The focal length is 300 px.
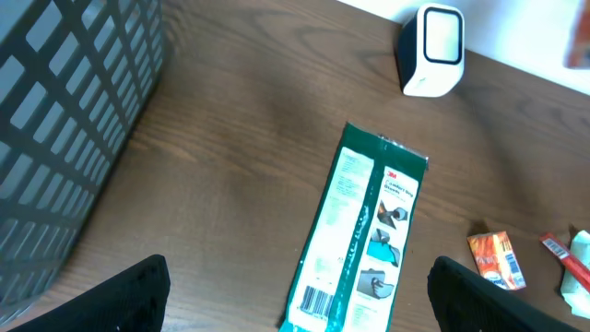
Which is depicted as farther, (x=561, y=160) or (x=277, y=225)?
(x=561, y=160)

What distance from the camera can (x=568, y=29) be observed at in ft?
1.681

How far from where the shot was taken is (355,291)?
1.245 feet

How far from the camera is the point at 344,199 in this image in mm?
418

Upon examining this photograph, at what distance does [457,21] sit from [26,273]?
0.612 m

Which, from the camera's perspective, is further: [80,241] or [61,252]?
[80,241]

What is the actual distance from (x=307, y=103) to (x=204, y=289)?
0.289 meters

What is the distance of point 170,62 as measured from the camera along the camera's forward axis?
1.379 feet

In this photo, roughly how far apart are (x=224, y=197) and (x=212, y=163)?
0.158 ft

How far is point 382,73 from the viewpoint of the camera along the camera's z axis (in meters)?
0.508

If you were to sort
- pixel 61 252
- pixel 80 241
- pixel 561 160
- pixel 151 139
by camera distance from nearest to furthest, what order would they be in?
pixel 61 252
pixel 80 241
pixel 151 139
pixel 561 160

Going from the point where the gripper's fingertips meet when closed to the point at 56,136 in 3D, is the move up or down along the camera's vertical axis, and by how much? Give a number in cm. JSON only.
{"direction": "up", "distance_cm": 5.5}

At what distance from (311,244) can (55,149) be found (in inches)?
11.16

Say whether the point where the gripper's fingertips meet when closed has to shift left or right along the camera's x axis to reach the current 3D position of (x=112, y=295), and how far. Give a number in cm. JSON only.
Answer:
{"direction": "left", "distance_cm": 4.1}

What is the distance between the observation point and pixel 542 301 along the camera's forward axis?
454 mm

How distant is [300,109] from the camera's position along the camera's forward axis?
44.9 centimetres

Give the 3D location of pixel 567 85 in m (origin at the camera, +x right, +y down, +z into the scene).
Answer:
(0.568, -0.171, 0.623)

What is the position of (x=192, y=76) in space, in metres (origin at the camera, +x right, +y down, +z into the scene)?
(-0.149, -0.128, 0.422)

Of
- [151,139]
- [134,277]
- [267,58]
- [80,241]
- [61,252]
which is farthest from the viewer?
[267,58]

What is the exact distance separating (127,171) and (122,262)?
107 millimetres

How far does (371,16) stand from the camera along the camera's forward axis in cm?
54.2

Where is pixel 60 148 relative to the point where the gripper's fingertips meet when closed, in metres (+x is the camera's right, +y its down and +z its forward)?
(-0.179, -0.048, 0.129)

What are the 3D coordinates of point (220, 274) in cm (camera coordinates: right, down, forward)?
(-9.1, 12.8, 35.6)

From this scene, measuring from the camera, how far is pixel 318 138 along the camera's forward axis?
1.448 ft

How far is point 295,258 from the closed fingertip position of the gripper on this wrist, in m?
0.300

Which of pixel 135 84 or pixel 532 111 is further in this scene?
pixel 532 111

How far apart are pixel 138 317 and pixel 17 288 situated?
25.1cm
